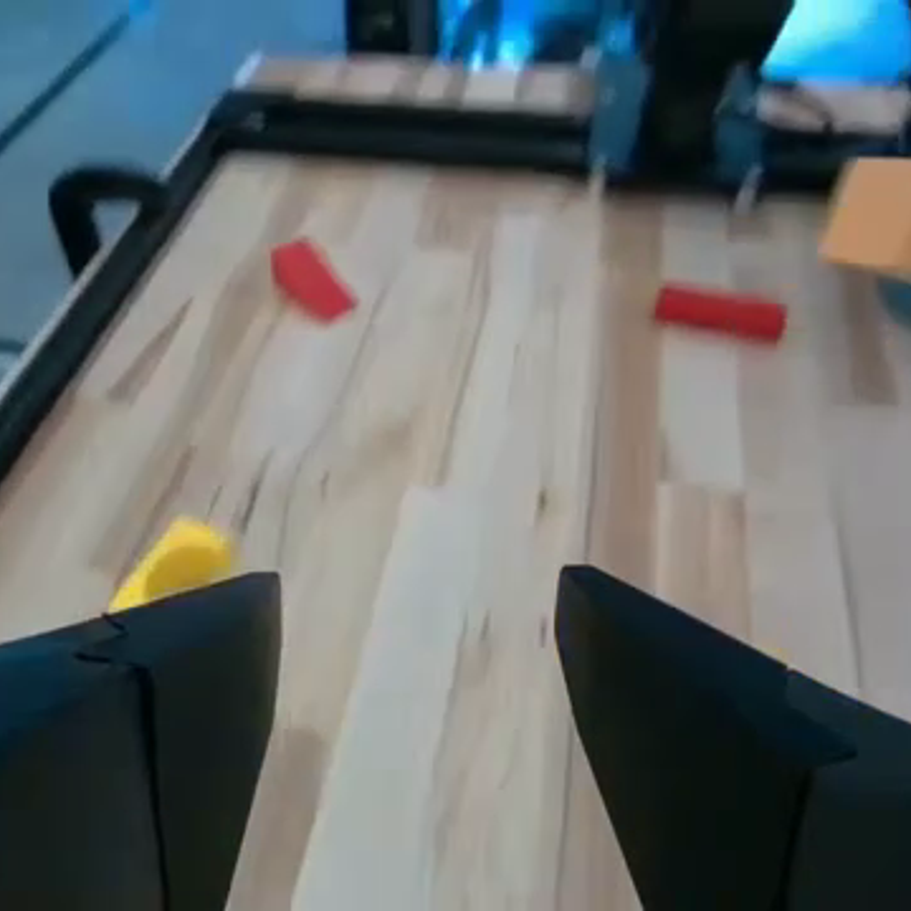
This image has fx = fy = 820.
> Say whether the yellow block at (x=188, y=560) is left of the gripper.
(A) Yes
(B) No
A
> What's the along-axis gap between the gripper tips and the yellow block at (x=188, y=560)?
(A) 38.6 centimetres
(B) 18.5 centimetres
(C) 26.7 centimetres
C
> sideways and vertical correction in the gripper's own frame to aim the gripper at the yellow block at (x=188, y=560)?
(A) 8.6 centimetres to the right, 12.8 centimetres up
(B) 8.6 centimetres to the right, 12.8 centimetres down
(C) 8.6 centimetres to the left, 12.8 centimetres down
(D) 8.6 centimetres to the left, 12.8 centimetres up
C
